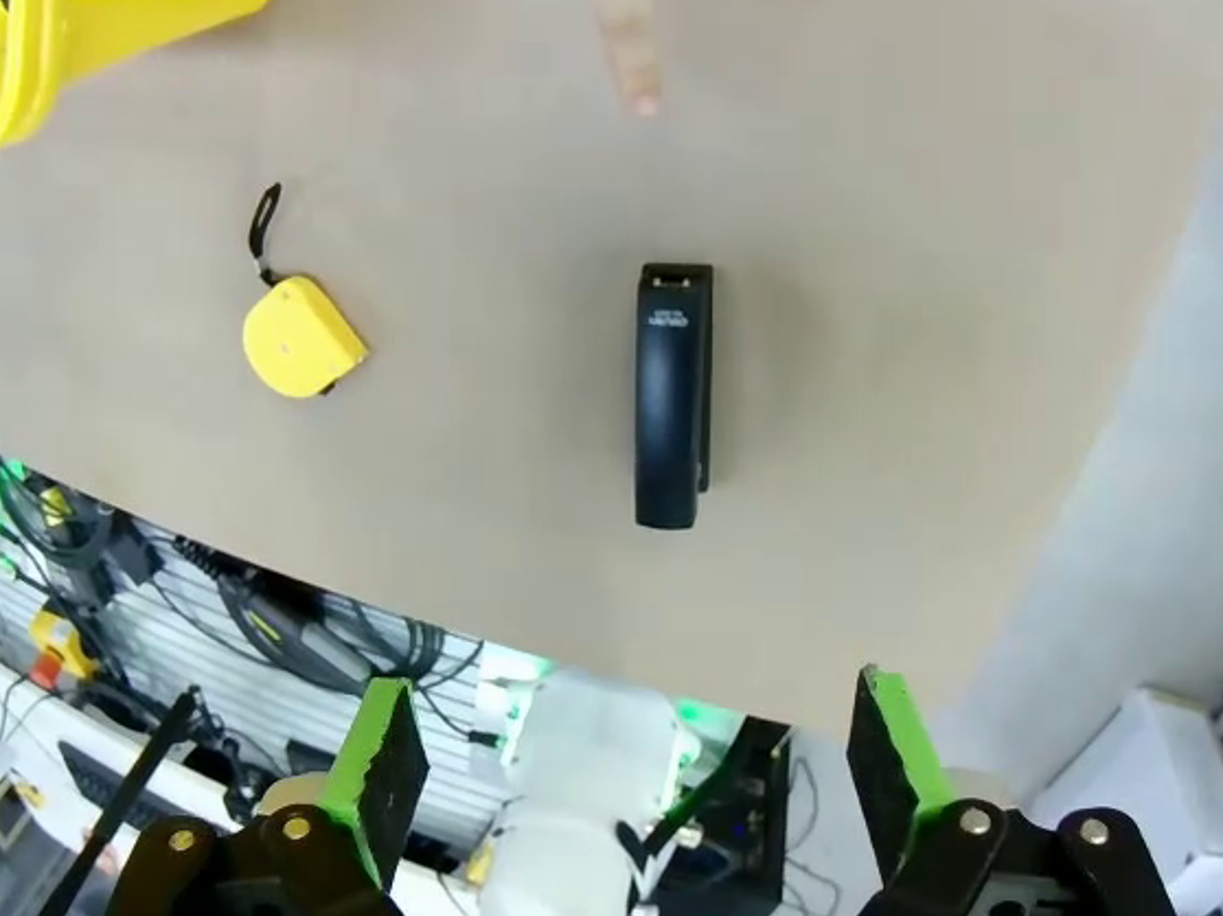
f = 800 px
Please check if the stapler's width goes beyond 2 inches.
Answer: No
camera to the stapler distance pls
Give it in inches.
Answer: 13.5 inches
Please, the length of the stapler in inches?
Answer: 4.7 inches
